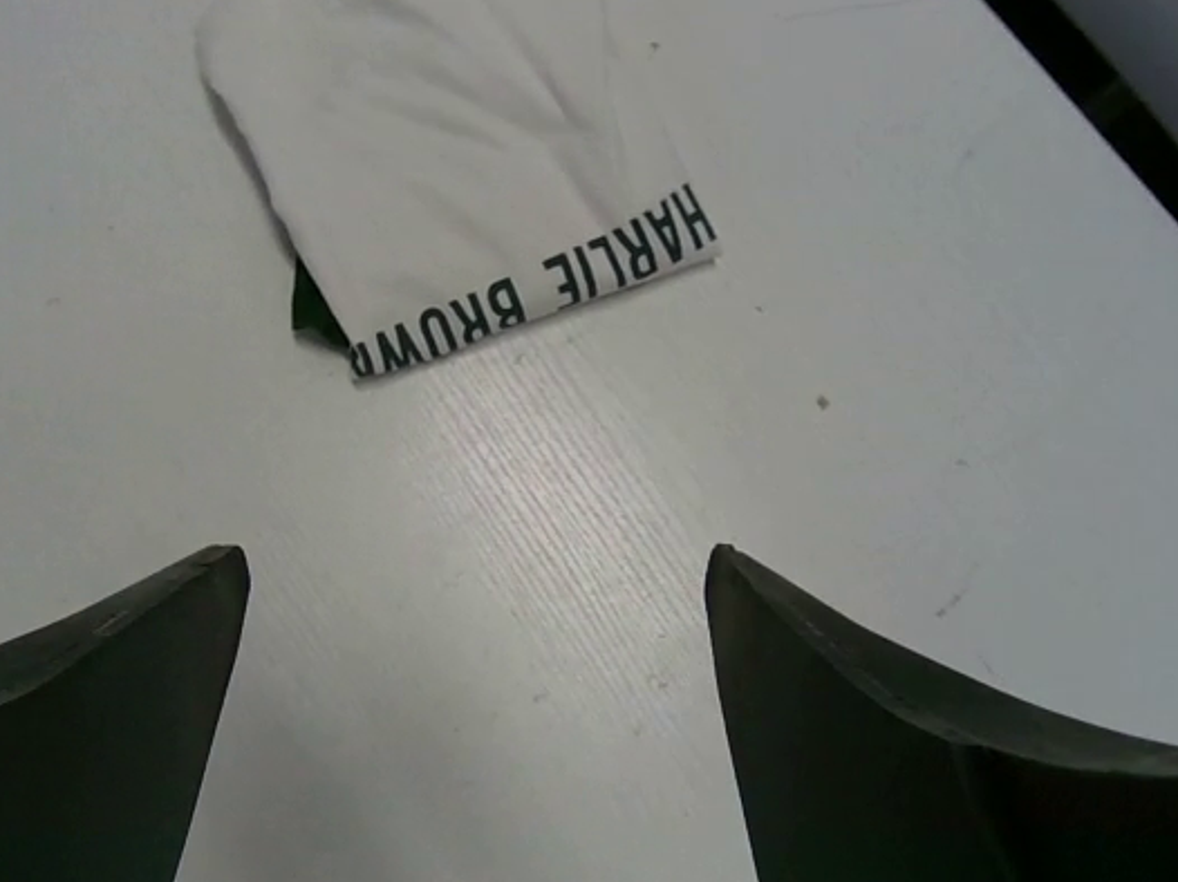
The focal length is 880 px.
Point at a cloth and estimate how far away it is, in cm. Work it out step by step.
Location: (473, 173)
Edge pixels: (272, 197), (614, 52)
Span in the image = √((614 - 272)² + (197 - 52)²) = 371 px
Physical span ≈ 17.4 cm
Distance from the camera = focal length · physical span / span in the image = 880 · 17.4 / 371 = 41.3 cm
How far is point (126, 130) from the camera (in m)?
0.440
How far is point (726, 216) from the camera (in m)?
0.444
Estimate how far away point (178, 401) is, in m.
0.415
